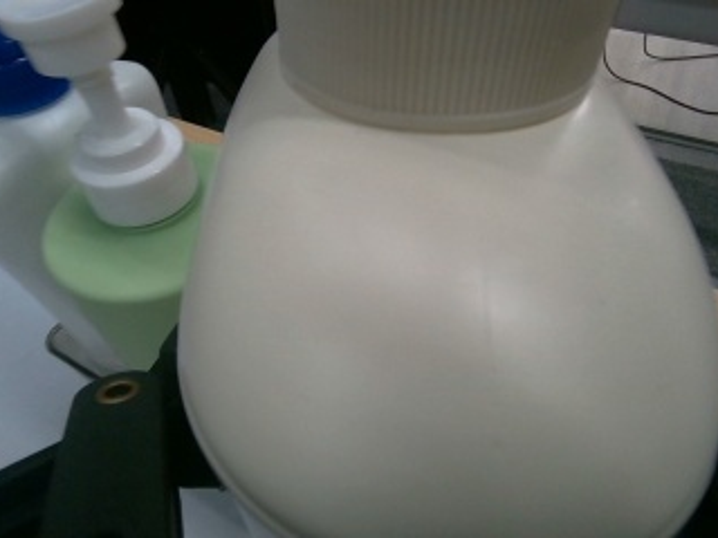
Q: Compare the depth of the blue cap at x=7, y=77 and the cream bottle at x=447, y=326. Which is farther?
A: blue cap
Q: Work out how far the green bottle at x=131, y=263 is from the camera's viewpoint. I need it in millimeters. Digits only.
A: 152
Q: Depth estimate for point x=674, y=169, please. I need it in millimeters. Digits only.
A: 1309
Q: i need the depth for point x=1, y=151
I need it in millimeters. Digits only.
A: 171
